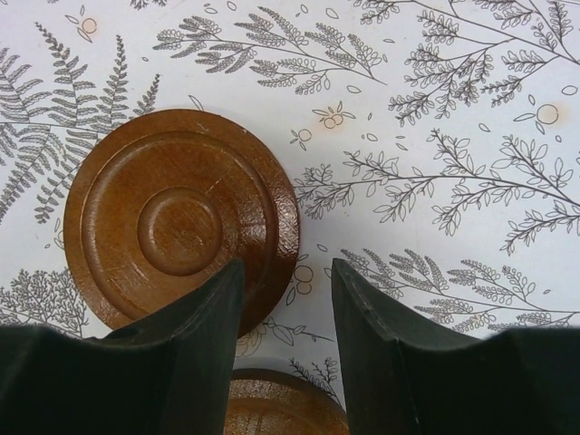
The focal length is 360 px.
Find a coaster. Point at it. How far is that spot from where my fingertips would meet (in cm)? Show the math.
Where the fingertips would meet: at (287, 267), depth ≈ 14.9 cm
Coaster: at (179, 194), depth ≈ 16.3 cm
Forward = object depth − fingertip depth = 16.3 − 14.9 = 1.4 cm
Right of the fingertips ≈ -4.9 cm
Down from the fingertips ≈ -3.2 cm
Total distance = √(forward² + right² + down²) = √(1.4² + (-4.9)² + (-3.2)²) = 6.0 cm
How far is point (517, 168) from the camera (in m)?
0.16
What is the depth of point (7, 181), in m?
0.18
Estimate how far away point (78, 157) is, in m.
0.17
